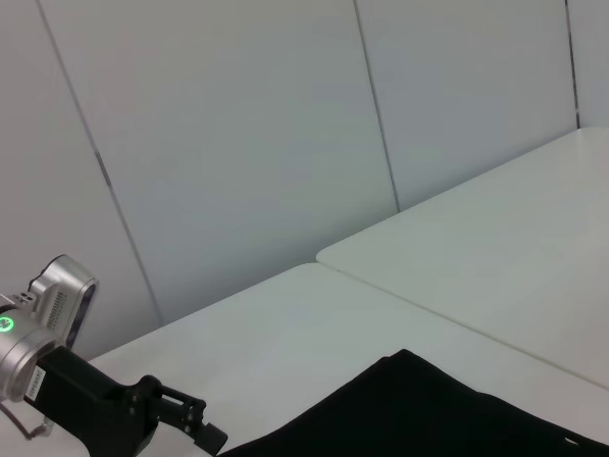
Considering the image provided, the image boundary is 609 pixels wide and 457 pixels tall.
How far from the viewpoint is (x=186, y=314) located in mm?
878

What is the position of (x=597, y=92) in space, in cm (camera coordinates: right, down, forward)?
(49.7, -23.1, 105.0)

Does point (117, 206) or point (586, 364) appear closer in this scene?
point (586, 364)

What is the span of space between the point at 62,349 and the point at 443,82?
0.706 meters

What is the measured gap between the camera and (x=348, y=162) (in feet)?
3.063

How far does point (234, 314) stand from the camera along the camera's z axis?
0.781 m

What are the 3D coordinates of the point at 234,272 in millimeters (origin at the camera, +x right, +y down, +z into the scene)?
(-102, 64, 898)

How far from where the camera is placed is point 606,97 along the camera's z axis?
1.040 m

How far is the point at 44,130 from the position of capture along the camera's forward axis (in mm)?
749

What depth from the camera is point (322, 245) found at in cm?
94.8

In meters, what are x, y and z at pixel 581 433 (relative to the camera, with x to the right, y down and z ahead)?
(0.197, 0.145, 0.438)

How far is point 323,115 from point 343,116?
1.27 inches

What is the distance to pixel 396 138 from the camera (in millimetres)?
959

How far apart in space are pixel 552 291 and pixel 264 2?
50.9 cm

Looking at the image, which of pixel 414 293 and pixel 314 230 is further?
pixel 314 230

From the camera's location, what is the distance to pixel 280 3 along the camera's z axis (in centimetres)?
82.8

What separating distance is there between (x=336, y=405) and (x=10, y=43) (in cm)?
53.9

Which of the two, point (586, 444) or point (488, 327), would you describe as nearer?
point (586, 444)

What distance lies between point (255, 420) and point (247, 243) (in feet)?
1.225

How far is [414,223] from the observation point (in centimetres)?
90.3

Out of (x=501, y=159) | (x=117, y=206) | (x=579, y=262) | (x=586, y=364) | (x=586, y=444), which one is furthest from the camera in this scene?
(x=501, y=159)

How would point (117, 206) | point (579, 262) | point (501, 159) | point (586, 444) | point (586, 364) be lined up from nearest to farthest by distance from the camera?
point (586, 444) < point (586, 364) < point (579, 262) < point (117, 206) < point (501, 159)

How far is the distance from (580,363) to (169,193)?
0.543 m
